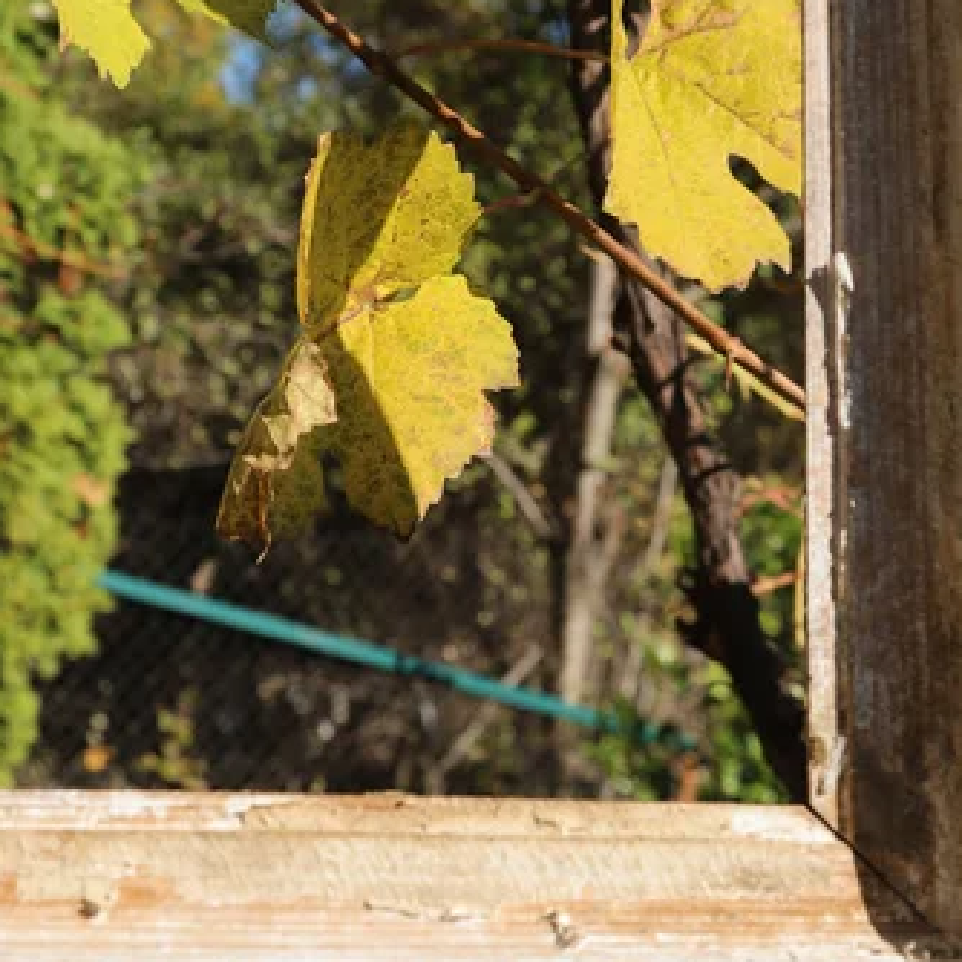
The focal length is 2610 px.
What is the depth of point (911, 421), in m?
0.745
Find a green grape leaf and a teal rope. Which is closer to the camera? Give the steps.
Green grape leaf: at (390, 329), depth ≈ 79.6 cm
Teal rope: at (370, 658), depth ≈ 347.5 cm
Comparison: 79.6 < 347.5
Answer: green grape leaf
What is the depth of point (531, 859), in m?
0.693
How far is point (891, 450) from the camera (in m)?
0.744
